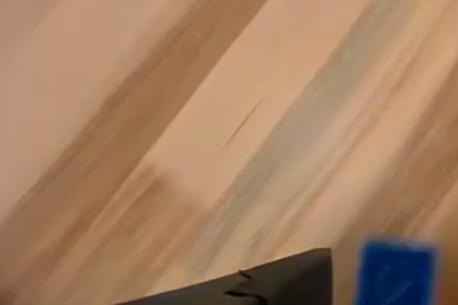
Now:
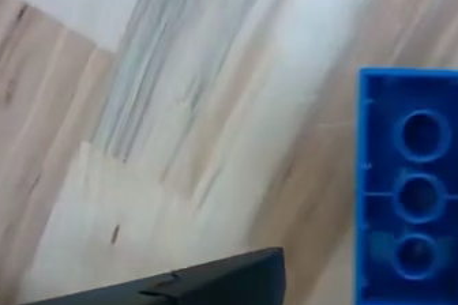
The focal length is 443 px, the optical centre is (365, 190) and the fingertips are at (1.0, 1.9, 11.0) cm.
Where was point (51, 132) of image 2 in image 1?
[153, 256]
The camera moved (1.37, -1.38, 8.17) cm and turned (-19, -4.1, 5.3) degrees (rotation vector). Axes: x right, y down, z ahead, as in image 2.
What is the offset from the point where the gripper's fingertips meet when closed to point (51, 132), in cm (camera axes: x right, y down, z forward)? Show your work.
Same point in image 1: (153, 256)
Lens distortion: small
With the camera's turn undone = (153, 256) rotated by (19, 4.1, -5.3) degrees = (191, 126)
Parallax in x = 191 − 51 = 140 px
Pixels from centre = 191 − 365 = -174 px
Depth = (focal length × move right − pixels from centre × move ahead) ÷ parallax = (443 × 1.37 − (-174) × 8.17) ÷ 140 = (606.91 − (-1421.58)) ÷ 140 = 2028.49 ÷ 140 = 14.5 cm
Right of the camera = (x − centre x) × depth ÷ focal length = (51 − 365) × 14.5 ÷ 443 = -10.3 cm
Down from the camera = (y − centre y) × depth ÷ focal length = (132 − 190) × 14.5 ÷ 443 = -1.9 cm
From the fingertips = (right, down, depth) − fingertips = (-10.3, -1.9, 14.5) − (1.0, 1.9, 11.0) = (-11.3, -3.8, 3.5) cm
Between the fingers? no
